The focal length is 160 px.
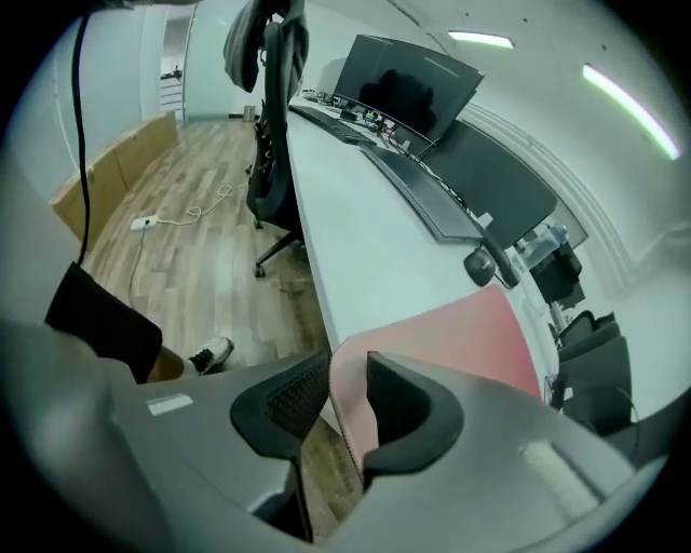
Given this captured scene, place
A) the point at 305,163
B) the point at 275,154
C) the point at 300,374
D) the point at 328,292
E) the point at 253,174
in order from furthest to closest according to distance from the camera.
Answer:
the point at 253,174 > the point at 275,154 > the point at 305,163 > the point at 328,292 > the point at 300,374

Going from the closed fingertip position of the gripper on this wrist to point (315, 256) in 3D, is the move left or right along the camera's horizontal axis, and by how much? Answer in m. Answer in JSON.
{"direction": "left", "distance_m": 0.022}

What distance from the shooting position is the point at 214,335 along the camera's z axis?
0.626 m

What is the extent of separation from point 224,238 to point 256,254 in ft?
0.864

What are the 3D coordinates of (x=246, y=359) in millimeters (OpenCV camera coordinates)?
(-465, 402, 635)

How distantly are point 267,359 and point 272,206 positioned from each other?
0.668 m

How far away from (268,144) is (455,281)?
27.18 inches

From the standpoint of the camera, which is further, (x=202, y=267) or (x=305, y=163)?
(x=202, y=267)

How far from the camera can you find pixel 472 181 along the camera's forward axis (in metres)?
0.436

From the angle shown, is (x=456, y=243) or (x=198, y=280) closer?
(x=456, y=243)

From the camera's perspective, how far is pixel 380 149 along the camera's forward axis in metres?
0.376

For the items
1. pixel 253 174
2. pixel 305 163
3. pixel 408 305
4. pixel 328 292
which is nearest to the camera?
pixel 328 292

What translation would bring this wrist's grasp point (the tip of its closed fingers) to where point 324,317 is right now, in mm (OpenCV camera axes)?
(-12, -16, 26)

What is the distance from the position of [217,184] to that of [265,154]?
108.2cm

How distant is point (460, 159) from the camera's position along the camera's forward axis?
0.450 metres

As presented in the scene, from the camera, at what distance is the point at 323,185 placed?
21.8cm

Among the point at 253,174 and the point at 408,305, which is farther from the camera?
the point at 253,174

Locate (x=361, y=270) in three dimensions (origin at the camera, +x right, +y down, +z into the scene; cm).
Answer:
(1.4, -0.2, 15.9)

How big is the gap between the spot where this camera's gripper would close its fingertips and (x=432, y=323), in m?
0.105

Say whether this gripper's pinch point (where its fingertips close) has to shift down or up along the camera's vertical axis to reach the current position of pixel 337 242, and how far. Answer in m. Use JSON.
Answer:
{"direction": "up", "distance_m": 0.085}

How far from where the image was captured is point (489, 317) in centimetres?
20.1

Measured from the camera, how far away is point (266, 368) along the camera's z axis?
0.065 meters

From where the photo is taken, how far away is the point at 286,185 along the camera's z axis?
1.566 feet

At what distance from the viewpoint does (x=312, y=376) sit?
82mm

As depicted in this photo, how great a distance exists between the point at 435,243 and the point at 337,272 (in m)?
0.187

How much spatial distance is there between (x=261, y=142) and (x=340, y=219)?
0.563m

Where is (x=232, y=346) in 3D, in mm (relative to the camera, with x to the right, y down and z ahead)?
(-536, 345, 634)
